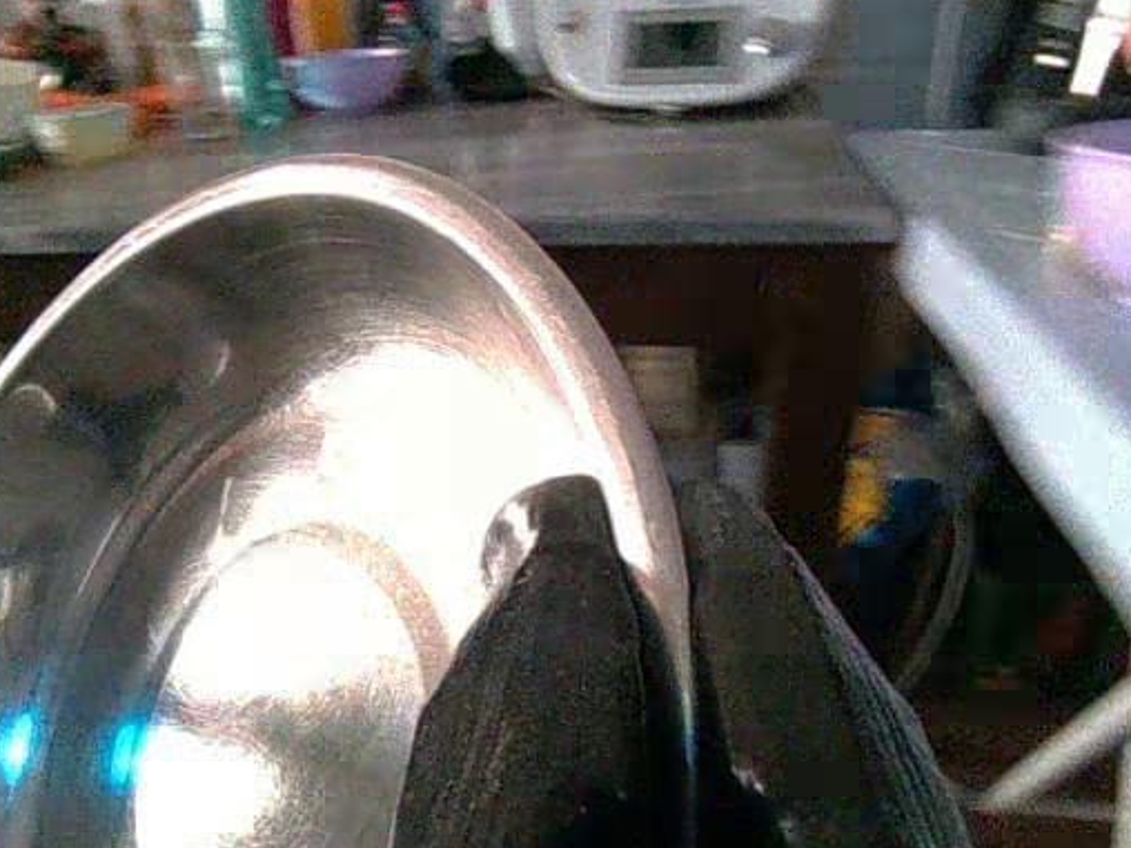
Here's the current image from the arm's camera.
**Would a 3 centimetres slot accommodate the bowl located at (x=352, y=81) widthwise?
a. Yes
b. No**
b

